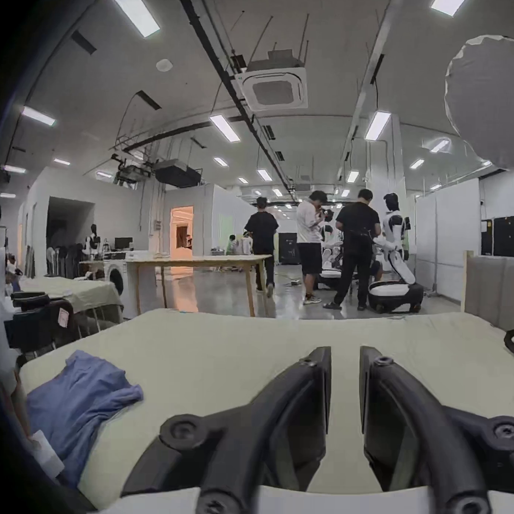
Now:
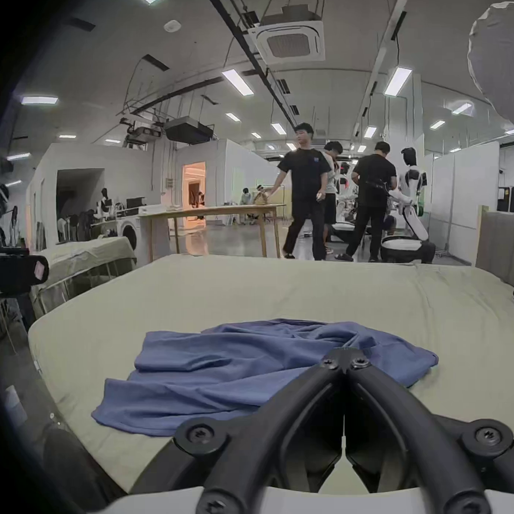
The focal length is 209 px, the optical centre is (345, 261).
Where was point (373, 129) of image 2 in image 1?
[356, 174]
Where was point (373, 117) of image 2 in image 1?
[355, 161]
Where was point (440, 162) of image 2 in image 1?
[421, 202]
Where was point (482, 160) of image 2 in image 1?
[463, 197]
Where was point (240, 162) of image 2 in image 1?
[226, 208]
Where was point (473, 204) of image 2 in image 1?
[457, 242]
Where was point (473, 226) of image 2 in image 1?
[459, 265]
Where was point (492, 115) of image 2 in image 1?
[469, 150]
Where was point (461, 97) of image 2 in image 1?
[439, 135]
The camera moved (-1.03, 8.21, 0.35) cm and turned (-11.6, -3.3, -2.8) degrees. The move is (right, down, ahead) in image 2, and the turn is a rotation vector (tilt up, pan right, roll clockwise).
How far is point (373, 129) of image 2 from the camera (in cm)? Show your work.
In image 1: (356, 174)
Lens distortion: too large to triangulate
Estimated depth ~ 610.5 cm
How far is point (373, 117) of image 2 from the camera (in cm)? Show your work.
In image 1: (355, 161)
Lens distortion: too large to triangulate
Estimated depth ~ 584.3 cm
